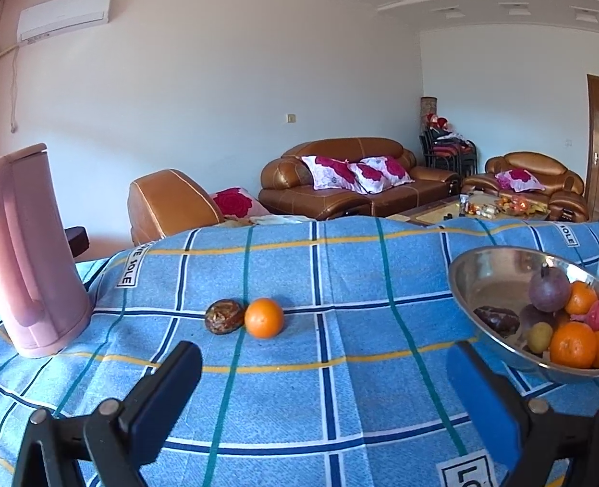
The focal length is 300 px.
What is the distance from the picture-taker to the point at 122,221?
2.029 metres

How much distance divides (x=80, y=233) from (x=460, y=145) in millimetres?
4161

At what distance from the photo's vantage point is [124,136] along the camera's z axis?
1.879m

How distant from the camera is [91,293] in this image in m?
0.344

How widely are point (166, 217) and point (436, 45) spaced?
462.5 centimetres

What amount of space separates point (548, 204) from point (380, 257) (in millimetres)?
3095

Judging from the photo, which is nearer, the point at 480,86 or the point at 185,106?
the point at 185,106

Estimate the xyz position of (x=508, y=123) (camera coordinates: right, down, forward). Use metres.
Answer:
(2.811, -1.712, 3.029)

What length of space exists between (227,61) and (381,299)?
2.647m

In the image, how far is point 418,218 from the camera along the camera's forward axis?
5.264 ft

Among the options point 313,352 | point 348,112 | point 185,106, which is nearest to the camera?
point 313,352

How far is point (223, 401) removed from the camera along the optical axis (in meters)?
0.193

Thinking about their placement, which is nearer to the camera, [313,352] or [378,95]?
[313,352]

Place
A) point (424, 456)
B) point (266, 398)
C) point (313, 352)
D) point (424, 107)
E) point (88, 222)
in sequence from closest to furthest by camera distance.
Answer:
point (424, 456), point (266, 398), point (313, 352), point (88, 222), point (424, 107)

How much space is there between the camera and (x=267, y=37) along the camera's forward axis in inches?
92.09

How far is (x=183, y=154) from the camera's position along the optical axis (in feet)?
7.271

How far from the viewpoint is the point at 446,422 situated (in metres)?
0.152

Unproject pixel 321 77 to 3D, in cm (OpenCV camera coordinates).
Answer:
(20.0, -180.2, 281.7)

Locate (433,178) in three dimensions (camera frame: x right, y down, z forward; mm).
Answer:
(1540, -774, 3111)

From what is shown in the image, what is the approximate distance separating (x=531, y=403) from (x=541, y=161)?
3.981 meters

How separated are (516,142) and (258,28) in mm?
3474

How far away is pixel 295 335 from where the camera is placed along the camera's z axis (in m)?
0.267

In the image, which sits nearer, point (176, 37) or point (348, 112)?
point (176, 37)
